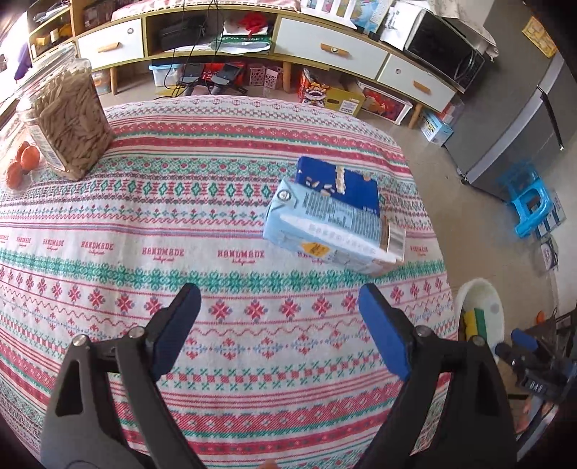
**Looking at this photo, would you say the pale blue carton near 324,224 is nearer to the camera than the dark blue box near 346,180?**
Yes.

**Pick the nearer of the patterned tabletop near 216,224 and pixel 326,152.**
That's the patterned tabletop near 216,224.

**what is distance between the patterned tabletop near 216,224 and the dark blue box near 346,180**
Around 14 centimeters, point to point.

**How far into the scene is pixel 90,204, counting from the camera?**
Around 17 centimeters.

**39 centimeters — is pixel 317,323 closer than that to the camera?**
Yes.

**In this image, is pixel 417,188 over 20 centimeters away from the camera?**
Yes.

